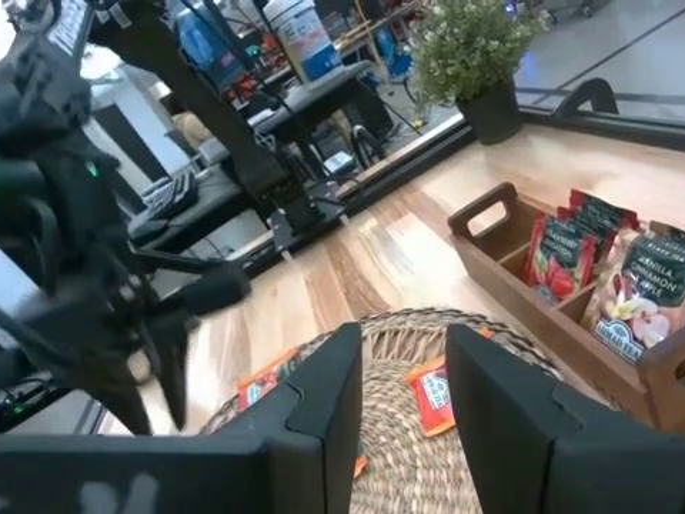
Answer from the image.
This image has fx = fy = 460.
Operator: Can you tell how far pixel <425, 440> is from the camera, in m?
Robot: 0.310 m
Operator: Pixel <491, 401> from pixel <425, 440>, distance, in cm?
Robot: 25.6 cm
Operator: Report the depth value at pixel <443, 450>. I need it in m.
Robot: 0.296 m
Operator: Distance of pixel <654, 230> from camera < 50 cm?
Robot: Yes
